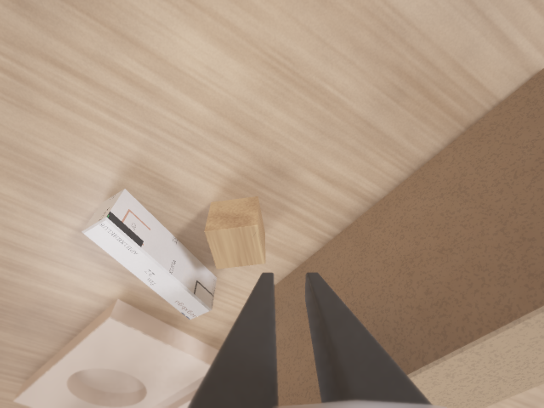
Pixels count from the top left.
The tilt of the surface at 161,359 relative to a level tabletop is 0°.
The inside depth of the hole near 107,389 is 1.0 centimetres.
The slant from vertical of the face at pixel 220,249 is 90°.
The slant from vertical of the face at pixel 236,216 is 0°.
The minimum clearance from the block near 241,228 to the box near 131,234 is 1.8 centimetres.
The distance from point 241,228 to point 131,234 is 4.6 centimetres.
